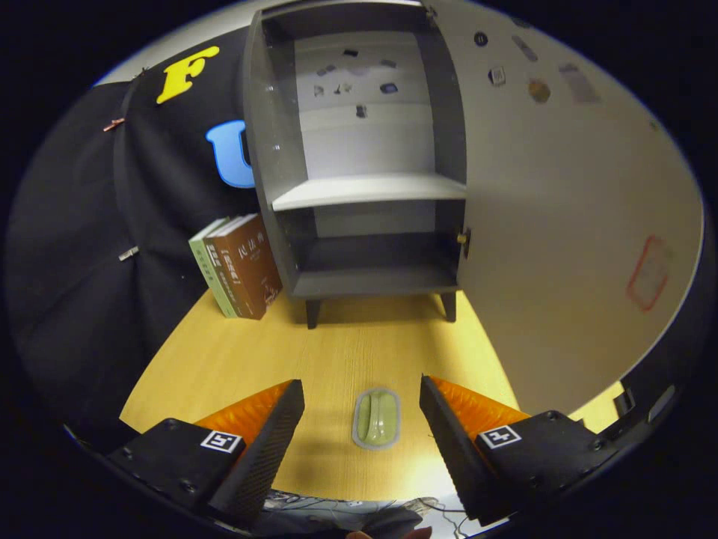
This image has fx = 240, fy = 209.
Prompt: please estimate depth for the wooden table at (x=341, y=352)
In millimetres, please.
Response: About 520 millimetres.

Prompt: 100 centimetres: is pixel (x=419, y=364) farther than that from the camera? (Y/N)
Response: N.

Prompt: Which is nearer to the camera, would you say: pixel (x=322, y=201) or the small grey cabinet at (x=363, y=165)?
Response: Pixel (x=322, y=201).

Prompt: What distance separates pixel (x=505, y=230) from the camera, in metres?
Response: About 0.289 metres.

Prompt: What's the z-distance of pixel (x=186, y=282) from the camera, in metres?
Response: About 0.871 metres.

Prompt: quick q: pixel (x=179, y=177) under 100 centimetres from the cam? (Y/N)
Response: Y.

